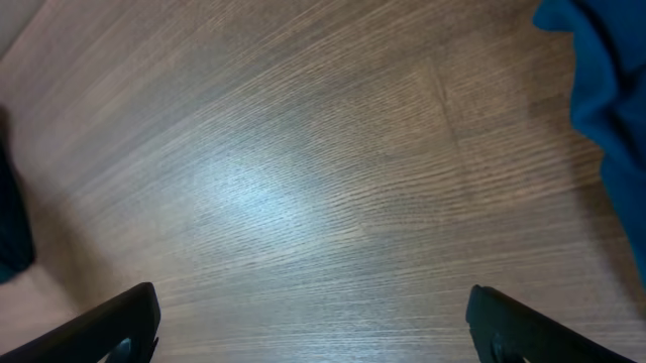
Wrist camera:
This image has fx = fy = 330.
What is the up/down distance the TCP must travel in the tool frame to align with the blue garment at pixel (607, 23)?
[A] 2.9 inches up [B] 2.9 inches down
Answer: A
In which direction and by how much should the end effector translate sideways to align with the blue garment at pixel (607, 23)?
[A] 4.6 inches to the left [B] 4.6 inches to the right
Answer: B
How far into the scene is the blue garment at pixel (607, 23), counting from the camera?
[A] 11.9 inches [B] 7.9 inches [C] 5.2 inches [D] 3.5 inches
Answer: C
